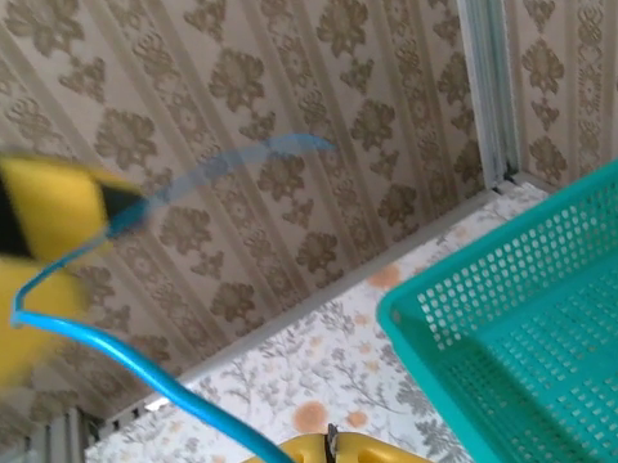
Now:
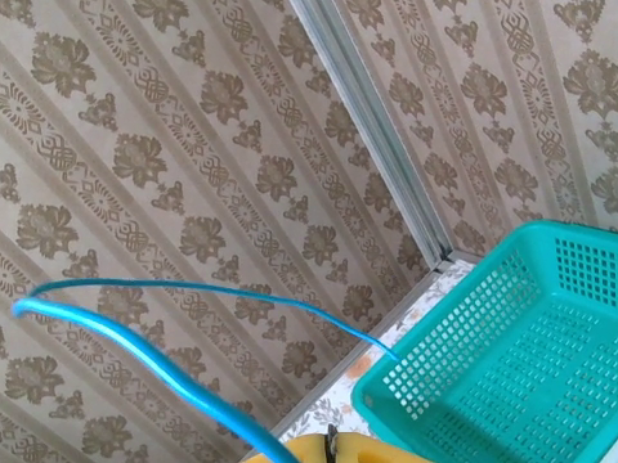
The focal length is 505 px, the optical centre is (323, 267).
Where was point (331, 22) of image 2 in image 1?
out of view
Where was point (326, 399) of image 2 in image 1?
[339, 303]
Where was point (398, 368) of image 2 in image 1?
[436, 289]
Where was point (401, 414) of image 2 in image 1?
[427, 341]
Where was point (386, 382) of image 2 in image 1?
[420, 301]
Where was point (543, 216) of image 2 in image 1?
out of view
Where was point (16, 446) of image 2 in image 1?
out of view
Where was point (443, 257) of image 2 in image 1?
[506, 177]
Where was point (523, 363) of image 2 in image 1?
[583, 316]
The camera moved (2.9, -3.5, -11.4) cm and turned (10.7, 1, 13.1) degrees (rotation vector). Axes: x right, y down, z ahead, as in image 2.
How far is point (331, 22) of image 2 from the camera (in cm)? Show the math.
Same point in image 1: out of view, so can't triangulate
Estimated depth ≈ 69.9 cm
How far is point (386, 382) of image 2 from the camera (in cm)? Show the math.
Same point in image 1: (420, 301)
Lens distortion: small
With the camera's turn undone = (420, 301) rotated by (-10.7, -1, -13.1) degrees = (430, 374)
Parallax in x = 430 − 386 = 44 px
Pixels from centre = 430 − 323 = 107 px
Depth = (focal length × move right − pixels from centre × move ahead) ÷ parallax = (505 × 2.9 − 107 × (-11.4)) ÷ 44 = (1464.5 − (-1219.8)) ÷ 44 = 2684.3 ÷ 44 = 61.0 cm
